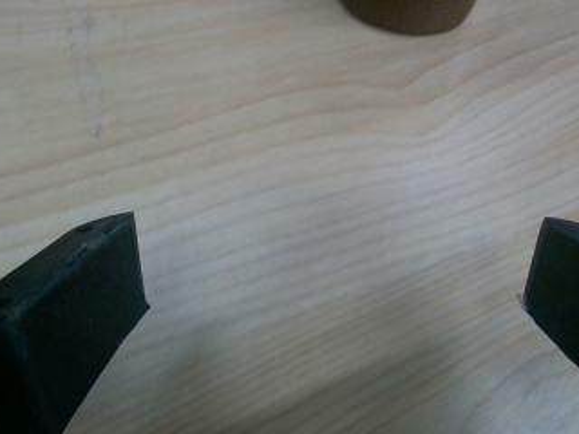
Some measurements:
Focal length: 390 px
- From the camera, how far is the surface at (x=532, y=366)?
- It's about 0.112 m away.
- quick q: the surface at (x=303, y=149) under 0.08 m from the cam? (yes/no)
- no
- From where this photo was taken, how far away is the surface at (x=40, y=391)?
- The surface at (x=40, y=391) sits about 0.057 m away.
- How far from the camera would you say the surface at (x=572, y=205) is?
- I'd estimate 0.137 m.
- Calculate the distance from the surface at (x=295, y=263) to the surface at (x=532, y=366).
- Best guess: 0.076 m.
